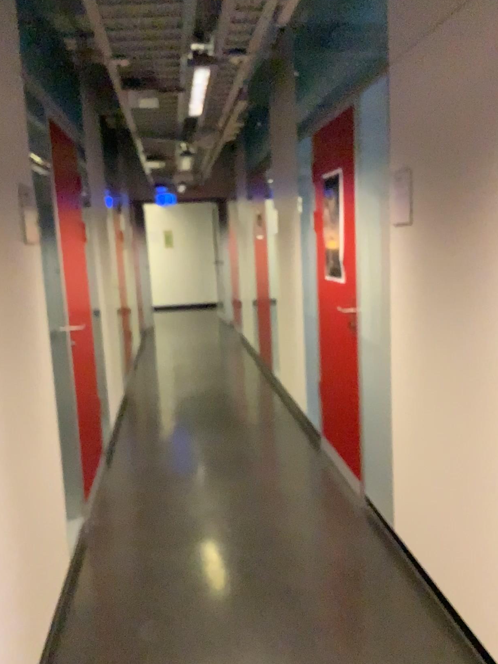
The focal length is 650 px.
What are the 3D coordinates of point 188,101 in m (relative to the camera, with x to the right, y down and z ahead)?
(-0.36, -1.37, 3.91)

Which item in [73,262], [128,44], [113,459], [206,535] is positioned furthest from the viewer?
[113,459]

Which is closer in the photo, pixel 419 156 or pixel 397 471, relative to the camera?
pixel 419 156

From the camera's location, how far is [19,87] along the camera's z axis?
2.45 m

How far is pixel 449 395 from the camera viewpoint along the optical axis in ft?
7.68

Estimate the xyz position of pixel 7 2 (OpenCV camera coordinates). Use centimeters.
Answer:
(-90, -122, 243)

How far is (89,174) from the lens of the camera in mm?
4138

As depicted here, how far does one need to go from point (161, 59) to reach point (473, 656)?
2712mm

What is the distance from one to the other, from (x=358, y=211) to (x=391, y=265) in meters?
0.69

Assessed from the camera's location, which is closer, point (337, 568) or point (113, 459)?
point (337, 568)

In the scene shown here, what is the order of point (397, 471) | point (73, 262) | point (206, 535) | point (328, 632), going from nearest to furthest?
point (328, 632) < point (397, 471) < point (206, 535) < point (73, 262)

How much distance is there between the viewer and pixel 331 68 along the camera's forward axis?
4259 millimetres

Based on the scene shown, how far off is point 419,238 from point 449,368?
55 cm

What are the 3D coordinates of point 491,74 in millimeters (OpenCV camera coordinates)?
(691, -732, 1880)

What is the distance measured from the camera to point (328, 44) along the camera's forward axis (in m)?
4.41

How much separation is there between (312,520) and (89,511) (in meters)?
1.20

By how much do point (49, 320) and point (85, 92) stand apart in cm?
246

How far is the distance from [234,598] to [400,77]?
2215 mm

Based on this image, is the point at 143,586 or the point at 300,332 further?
the point at 300,332

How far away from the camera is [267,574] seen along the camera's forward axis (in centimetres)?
286

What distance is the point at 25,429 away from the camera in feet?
7.23

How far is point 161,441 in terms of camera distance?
190 inches

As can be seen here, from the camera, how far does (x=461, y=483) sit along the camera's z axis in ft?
7.47
